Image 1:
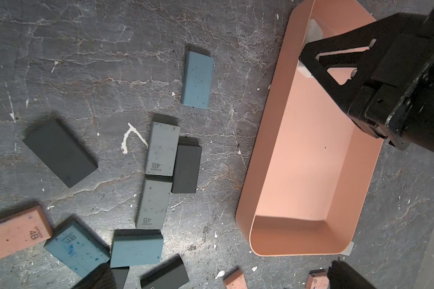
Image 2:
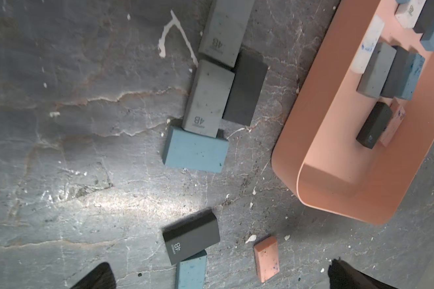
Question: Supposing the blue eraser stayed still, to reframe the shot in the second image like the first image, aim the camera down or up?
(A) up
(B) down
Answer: (B)

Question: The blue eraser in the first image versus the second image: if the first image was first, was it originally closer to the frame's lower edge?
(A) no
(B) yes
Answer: (A)

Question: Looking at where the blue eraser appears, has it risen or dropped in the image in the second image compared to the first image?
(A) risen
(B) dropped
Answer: (B)

